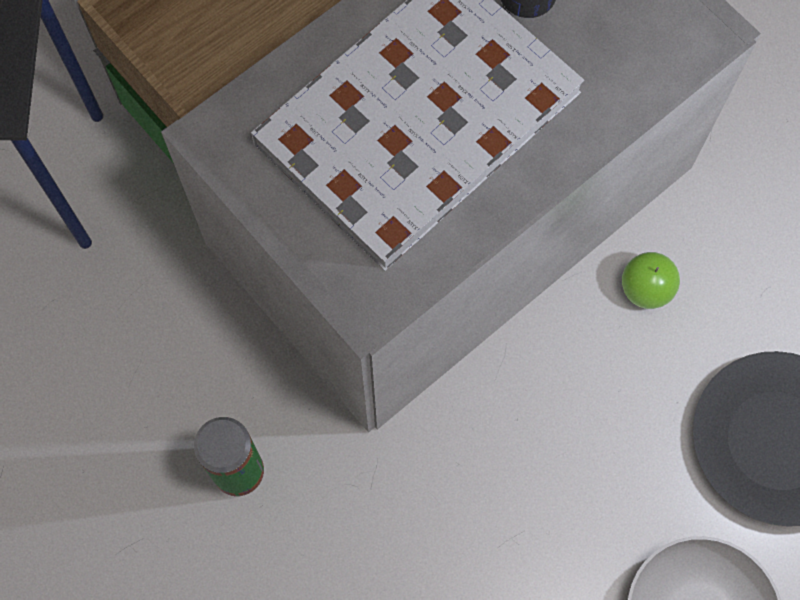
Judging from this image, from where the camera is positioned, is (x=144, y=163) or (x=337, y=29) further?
(x=144, y=163)

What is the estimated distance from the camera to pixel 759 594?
1255 mm

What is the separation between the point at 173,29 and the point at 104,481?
0.469 m

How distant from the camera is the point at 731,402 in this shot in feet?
4.362

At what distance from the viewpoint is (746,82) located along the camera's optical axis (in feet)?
4.785

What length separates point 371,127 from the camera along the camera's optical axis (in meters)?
1.111

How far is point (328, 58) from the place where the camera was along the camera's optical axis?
1159 mm

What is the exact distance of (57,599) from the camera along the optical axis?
4.176 ft

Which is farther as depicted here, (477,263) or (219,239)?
(219,239)

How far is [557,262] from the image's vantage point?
130.9 cm

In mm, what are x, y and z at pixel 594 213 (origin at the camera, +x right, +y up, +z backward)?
(190, 85, -1249)

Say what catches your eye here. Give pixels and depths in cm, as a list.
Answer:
- can (229, 456): 118.3 cm

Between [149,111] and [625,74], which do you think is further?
[149,111]

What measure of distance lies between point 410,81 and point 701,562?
55.9 cm

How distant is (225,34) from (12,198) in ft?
1.029

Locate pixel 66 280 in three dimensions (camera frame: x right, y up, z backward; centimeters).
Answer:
(-36.0, 2.1, -138.1)

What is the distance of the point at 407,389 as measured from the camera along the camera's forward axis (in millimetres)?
1277

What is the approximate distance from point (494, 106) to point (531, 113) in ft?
0.108
